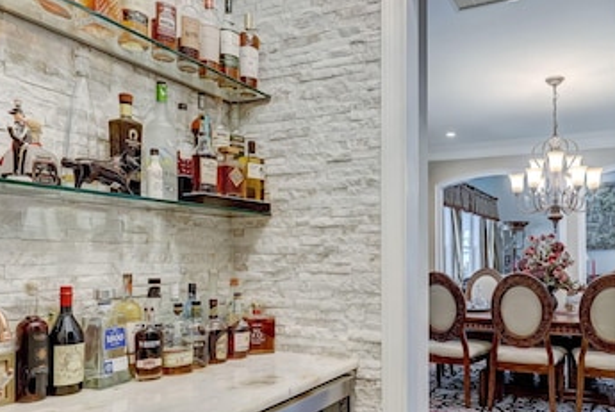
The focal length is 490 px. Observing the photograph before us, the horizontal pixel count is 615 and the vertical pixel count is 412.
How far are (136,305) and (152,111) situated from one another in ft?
2.26

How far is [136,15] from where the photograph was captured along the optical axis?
1.76 metres

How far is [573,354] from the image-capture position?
3.71m

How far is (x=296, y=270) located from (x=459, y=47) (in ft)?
8.41

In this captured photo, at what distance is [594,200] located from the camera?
26.1 feet

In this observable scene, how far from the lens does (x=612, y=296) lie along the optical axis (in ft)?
10.1

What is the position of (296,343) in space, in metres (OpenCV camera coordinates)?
(-0.03, 0.55, 1.96)

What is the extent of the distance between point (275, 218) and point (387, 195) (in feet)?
1.70

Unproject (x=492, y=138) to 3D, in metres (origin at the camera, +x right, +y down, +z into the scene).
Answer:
(2.37, -0.85, 6.06)

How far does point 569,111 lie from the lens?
194 inches

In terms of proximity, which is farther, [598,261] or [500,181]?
[500,181]

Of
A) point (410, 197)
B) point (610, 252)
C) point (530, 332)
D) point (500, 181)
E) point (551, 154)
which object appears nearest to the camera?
point (410, 197)

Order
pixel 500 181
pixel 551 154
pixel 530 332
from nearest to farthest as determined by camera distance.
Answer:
1. pixel 530 332
2. pixel 551 154
3. pixel 500 181

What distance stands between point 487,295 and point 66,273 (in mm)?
4482

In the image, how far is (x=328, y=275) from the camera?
6.26 ft

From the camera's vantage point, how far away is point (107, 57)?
1.84 meters

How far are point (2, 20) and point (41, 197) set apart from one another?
18.8 inches

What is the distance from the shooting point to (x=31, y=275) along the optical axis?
156 cm

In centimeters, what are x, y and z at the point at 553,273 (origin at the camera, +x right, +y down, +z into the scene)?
(228, 62, 420)

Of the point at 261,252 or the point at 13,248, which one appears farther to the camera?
the point at 261,252

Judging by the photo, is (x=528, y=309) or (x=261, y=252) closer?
(x=261, y=252)

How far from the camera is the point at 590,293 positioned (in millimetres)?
3193

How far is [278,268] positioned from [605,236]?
305 inches
